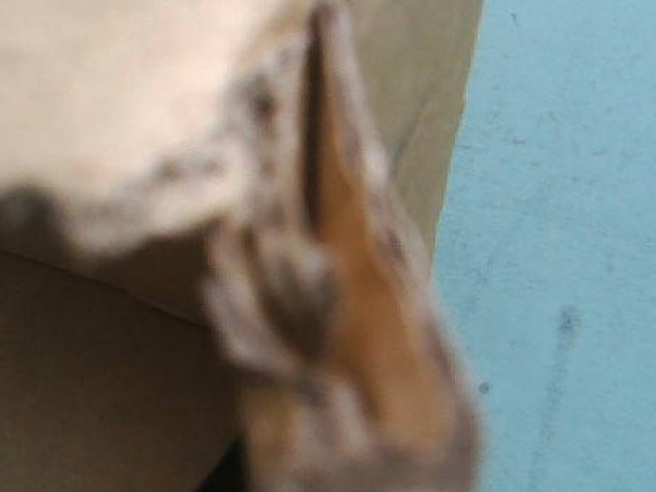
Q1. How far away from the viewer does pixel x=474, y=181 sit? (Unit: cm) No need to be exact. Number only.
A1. 27

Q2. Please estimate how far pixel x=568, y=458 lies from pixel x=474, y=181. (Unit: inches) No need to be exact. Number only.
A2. 4

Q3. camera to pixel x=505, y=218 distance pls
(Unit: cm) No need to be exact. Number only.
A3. 26

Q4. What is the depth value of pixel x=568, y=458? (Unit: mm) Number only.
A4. 217

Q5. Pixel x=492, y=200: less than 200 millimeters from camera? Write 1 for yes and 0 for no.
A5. 0

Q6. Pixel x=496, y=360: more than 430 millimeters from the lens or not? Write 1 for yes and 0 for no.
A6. 0

